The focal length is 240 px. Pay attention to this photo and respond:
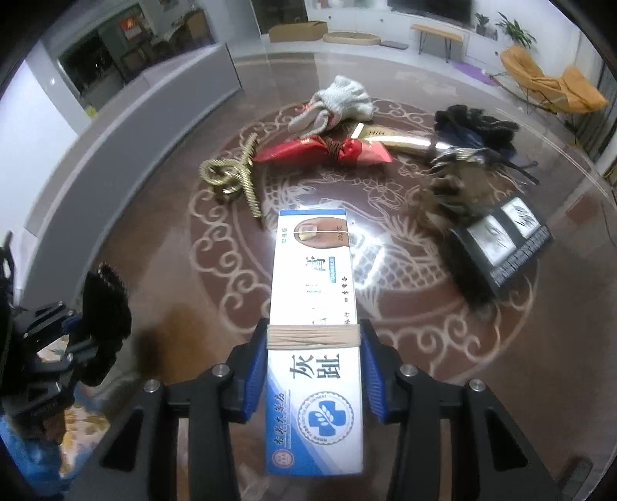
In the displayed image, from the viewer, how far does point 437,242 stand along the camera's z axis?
0.188 m

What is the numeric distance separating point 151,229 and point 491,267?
0.362m

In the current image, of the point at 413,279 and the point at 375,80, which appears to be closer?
the point at 413,279

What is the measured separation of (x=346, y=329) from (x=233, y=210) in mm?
186

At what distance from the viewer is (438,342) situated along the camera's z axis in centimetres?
15.7

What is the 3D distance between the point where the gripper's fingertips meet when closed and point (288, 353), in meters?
0.030

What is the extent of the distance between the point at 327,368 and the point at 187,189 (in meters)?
0.285

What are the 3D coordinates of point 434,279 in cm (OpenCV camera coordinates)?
(10.1, 1.1, 17.6)

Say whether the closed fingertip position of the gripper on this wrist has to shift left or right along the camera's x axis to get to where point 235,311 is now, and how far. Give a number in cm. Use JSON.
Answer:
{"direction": "left", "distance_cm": 6.7}

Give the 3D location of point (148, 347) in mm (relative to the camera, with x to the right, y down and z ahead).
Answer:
(-167, 84, 192)

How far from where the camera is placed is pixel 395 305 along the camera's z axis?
17.5 cm

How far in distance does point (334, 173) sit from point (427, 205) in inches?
3.95

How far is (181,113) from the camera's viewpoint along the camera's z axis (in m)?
0.275

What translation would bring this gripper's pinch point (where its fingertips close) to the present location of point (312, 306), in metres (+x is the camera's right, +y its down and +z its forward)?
(0.000, -0.017, -0.014)

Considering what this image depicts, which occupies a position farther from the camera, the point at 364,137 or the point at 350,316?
the point at 364,137

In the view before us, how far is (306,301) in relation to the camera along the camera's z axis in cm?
11.7

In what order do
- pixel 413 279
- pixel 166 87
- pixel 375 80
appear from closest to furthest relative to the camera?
pixel 413 279, pixel 166 87, pixel 375 80

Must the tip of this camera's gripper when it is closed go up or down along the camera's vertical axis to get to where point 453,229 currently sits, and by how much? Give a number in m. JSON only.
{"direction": "up", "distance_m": 0.063}

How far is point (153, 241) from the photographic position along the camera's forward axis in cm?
24.8

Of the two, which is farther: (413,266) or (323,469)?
(413,266)

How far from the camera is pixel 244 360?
0.089 meters

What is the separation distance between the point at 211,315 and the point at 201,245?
0.255 ft

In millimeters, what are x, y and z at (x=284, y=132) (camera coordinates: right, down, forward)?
(-35, -176, 277)

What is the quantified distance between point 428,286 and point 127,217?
1.247 ft

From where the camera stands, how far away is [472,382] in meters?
0.067

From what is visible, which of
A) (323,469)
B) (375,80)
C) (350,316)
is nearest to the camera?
(323,469)

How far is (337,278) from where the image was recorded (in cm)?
12.4
